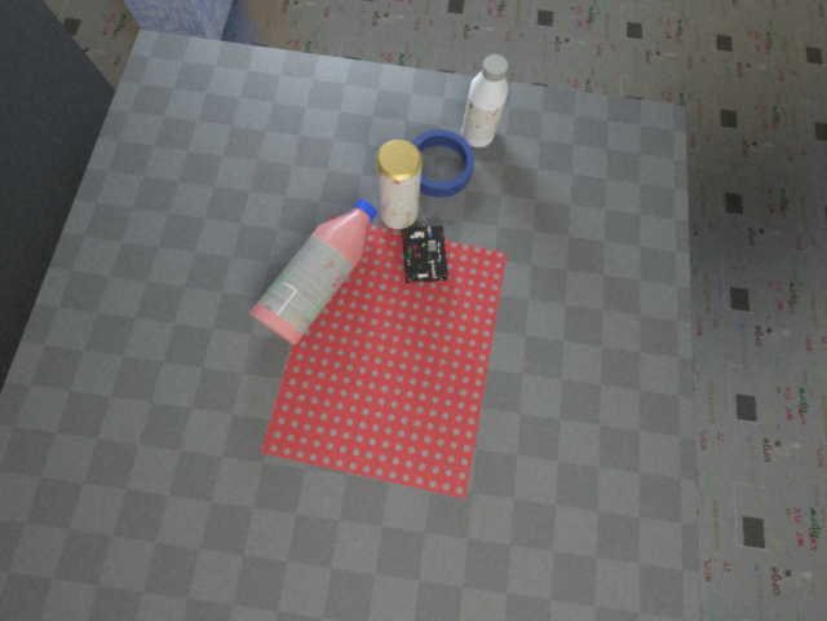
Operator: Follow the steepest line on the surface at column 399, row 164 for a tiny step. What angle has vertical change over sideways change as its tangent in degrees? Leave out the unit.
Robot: 0
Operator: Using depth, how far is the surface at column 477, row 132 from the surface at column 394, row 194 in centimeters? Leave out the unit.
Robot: 19
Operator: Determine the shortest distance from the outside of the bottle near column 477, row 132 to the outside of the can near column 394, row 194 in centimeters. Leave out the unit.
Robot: 13
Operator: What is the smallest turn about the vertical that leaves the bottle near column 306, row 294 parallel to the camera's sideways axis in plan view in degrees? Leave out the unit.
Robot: 56
